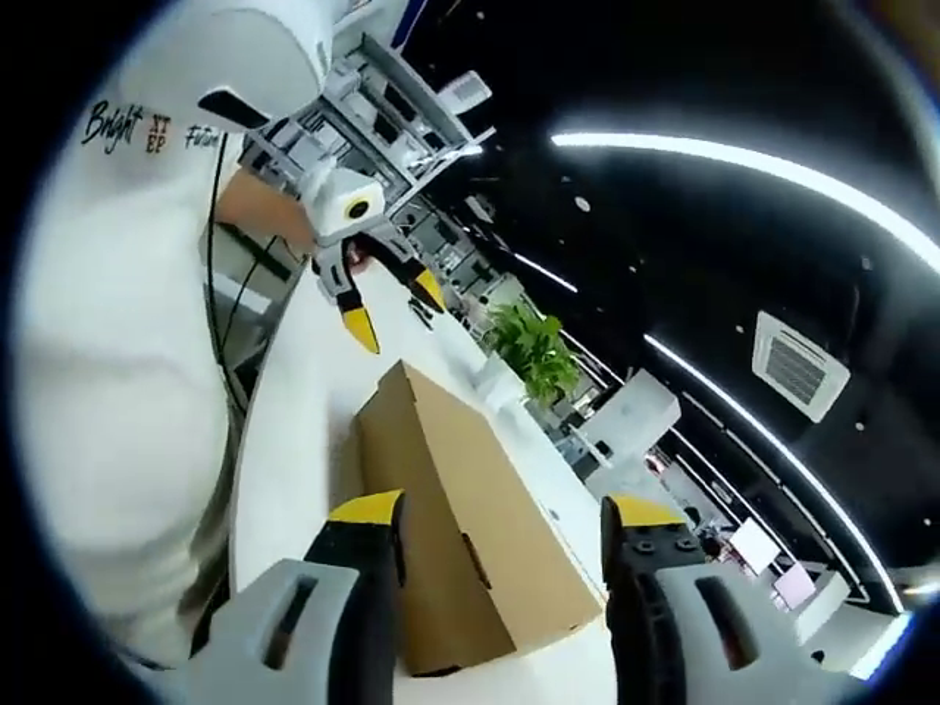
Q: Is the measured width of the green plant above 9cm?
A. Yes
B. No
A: A
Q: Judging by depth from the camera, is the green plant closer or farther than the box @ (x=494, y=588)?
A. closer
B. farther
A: B
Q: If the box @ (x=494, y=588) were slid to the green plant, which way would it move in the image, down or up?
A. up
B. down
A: A
